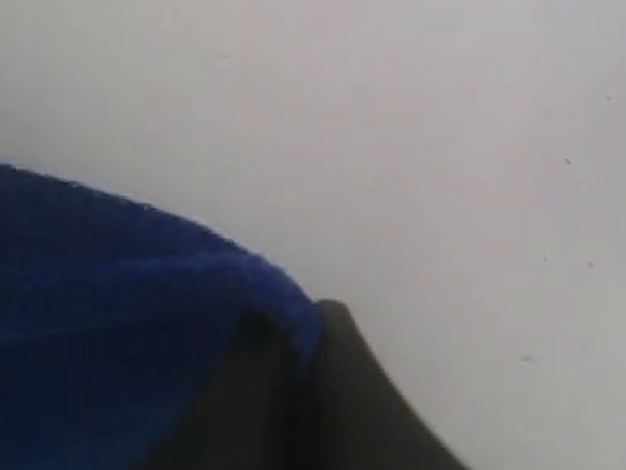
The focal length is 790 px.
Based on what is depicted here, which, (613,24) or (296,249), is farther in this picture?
(613,24)

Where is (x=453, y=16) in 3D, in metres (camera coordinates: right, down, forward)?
(0.064, -0.099, 0.352)

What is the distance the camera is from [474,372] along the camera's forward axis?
327 mm

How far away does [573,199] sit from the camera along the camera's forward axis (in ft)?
1.16

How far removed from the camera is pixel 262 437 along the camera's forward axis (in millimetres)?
83

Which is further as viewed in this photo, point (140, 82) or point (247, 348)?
point (140, 82)

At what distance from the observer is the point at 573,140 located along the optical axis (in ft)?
1.18

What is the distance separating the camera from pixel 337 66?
0.33 meters

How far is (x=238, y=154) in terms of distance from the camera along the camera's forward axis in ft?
1.03

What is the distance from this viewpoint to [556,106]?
1.177 feet

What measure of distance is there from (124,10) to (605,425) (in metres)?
0.26

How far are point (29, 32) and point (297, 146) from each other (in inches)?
4.47

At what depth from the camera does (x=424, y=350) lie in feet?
1.06

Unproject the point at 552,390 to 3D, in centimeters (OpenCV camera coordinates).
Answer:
(9.8, 6.3, 33.6)

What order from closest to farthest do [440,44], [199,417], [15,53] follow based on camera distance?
1. [199,417]
2. [15,53]
3. [440,44]

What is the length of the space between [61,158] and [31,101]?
0.02 metres

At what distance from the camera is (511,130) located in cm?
35.0

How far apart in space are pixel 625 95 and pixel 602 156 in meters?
0.03

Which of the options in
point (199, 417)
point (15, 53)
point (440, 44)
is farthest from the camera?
point (440, 44)

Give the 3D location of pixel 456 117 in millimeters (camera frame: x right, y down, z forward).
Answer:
(63, -51, 344)

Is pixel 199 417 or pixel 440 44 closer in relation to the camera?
pixel 199 417

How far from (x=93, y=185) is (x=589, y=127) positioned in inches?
8.70

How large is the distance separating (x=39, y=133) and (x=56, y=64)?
0.093ft
